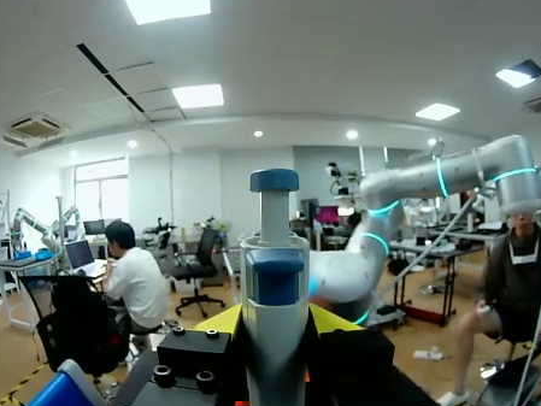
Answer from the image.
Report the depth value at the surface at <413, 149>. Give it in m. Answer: About 5.965 metres from the camera.
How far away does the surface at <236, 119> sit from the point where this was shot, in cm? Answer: About 374.4 centimetres.
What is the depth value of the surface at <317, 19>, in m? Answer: That's 1.678 metres.
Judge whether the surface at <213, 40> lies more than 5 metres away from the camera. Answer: No
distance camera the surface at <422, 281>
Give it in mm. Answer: Estimated at 3202 millimetres.
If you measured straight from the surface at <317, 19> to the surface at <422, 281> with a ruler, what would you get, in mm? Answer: approx 3595 millimetres
